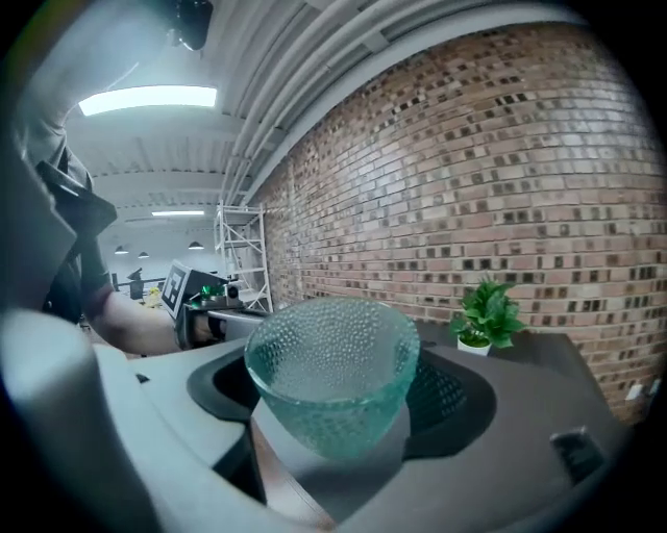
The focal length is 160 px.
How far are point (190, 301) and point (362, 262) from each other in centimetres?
91.8

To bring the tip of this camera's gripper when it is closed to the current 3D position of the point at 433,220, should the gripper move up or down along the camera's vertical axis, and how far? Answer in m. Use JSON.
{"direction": "up", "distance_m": 0.256}

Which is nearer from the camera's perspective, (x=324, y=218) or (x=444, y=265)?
(x=444, y=265)

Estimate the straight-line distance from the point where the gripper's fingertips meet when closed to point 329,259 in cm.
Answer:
112.1

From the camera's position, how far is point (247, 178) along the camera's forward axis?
9.068ft

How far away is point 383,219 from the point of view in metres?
0.86

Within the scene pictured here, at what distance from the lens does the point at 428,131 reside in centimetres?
57.8

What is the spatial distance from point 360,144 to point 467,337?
117.1 cm

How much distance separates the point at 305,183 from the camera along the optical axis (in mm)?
1363

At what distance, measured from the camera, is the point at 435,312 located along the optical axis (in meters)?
0.69

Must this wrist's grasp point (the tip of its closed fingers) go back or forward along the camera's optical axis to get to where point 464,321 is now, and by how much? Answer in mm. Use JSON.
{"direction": "forward", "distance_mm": 313}

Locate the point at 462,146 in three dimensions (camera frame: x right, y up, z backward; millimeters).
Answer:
(580, 529, -489)

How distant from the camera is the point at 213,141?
1.61 metres

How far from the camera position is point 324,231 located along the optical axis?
1236 millimetres

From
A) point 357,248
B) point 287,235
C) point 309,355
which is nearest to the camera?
point 309,355

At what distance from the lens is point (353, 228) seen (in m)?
1.02

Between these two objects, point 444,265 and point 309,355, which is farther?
point 444,265

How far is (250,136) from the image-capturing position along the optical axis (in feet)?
4.69

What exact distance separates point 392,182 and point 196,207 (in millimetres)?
4639

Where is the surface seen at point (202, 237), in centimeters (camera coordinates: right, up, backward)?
(-364.6, 69.4, -358.4)

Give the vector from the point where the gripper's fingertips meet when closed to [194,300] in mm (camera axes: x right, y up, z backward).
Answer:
(-183, 2, -62)

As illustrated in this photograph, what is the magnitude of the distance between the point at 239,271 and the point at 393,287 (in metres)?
1.98

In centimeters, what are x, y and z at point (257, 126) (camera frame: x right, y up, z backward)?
(-85.3, 153.3, -132.3)

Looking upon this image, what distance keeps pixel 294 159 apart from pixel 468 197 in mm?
1612

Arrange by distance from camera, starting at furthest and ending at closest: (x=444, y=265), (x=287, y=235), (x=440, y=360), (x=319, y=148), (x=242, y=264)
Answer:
(x=242, y=264), (x=287, y=235), (x=319, y=148), (x=444, y=265), (x=440, y=360)

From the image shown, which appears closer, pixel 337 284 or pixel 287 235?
pixel 337 284
